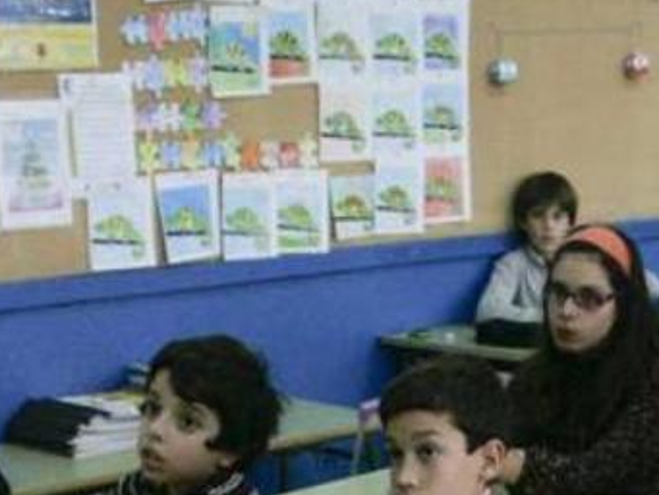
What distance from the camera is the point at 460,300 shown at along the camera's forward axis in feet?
15.3

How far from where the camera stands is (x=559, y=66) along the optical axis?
4870mm

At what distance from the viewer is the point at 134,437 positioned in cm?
323

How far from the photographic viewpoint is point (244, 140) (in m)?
3.95

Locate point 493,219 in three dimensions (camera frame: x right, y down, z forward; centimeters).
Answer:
(57, -10, 471)

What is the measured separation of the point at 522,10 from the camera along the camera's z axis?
470 centimetres

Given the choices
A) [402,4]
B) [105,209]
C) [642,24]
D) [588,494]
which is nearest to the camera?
[588,494]

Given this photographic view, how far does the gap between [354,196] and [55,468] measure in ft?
5.16

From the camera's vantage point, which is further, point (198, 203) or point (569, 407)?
point (198, 203)

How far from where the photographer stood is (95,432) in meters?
3.19

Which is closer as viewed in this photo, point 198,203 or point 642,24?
point 198,203

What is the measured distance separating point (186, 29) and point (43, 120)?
0.55 metres

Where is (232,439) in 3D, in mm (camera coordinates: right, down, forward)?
(-164, 325, 2212)

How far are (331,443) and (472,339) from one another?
3.10 feet

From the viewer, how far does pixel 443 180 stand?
4517 mm

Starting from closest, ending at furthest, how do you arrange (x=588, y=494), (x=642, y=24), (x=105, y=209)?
(x=588, y=494), (x=105, y=209), (x=642, y=24)

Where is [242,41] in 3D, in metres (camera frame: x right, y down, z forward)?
(-0.26, -0.62, 3.91)

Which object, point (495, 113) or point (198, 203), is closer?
point (198, 203)

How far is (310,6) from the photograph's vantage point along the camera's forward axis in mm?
4063

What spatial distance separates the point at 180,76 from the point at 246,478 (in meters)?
1.80

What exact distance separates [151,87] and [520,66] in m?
1.56

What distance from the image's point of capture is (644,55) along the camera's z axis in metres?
5.16

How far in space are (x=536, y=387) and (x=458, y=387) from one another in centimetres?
95
